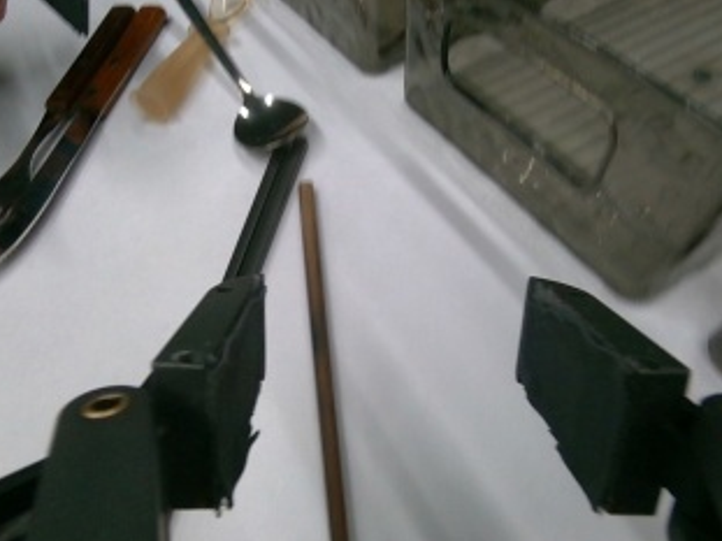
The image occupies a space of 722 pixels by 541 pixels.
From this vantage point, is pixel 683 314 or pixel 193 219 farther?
pixel 193 219

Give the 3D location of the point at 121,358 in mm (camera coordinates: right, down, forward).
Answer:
(-89, 33, 184)

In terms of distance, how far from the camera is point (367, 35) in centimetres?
25.2

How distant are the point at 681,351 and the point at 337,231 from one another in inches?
5.19

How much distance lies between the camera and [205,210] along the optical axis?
0.737 ft

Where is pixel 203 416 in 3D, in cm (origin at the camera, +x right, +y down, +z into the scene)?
(-2.2, 2.0, 6.8)

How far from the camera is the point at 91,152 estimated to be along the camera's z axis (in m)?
0.252

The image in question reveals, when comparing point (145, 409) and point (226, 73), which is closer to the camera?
point (145, 409)

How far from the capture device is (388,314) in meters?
0.188

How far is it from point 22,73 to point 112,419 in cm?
32.1

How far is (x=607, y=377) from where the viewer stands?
0.074 metres

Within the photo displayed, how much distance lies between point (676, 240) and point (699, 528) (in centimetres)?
11.7

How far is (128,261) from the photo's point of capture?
21.1 centimetres

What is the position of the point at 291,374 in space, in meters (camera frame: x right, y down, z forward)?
(-0.025, 0.037, 0.177)

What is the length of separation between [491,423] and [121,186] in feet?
0.636

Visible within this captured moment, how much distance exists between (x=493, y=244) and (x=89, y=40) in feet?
0.859

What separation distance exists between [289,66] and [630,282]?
20.7 centimetres

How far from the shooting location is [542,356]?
94 millimetres

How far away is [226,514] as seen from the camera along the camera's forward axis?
152mm

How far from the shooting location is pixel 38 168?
241 millimetres

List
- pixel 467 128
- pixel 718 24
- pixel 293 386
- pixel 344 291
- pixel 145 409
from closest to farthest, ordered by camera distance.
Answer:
pixel 145 409 < pixel 293 386 < pixel 344 291 < pixel 467 128 < pixel 718 24

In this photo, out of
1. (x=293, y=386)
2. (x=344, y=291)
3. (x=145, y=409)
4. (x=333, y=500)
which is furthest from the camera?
(x=344, y=291)

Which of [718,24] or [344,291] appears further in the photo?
[718,24]
